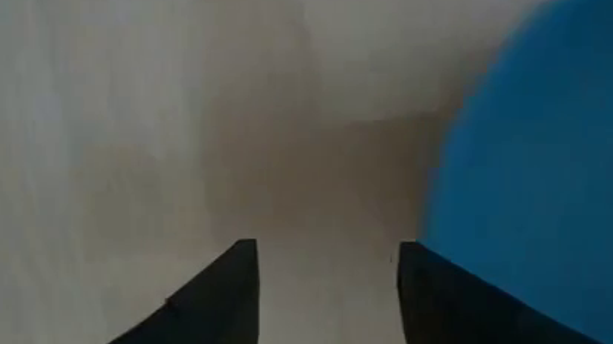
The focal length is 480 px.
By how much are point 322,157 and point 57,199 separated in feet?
0.289

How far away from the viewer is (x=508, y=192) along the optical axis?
15.3 centimetres

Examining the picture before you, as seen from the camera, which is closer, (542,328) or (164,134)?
(542,328)

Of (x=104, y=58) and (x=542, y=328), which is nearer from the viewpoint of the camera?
(x=542, y=328)

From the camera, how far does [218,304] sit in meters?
0.073

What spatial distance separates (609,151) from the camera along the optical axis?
0.523 ft

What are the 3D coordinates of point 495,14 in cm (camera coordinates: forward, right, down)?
(17.0, 6.4, -5.4)

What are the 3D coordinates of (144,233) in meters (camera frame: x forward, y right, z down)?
(0.158, -0.054, 0.020)

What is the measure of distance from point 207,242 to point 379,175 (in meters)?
0.063

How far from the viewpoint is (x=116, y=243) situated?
0.156 meters

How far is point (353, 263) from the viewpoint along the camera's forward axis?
172mm

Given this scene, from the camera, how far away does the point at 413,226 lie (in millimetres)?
174

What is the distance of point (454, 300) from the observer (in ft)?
0.249

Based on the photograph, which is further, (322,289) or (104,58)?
(322,289)

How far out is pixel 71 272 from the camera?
0.507ft

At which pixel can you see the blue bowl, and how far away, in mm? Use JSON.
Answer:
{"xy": [598, 143], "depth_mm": 158}

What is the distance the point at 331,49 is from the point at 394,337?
10.5 cm

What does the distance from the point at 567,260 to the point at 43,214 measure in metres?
0.171
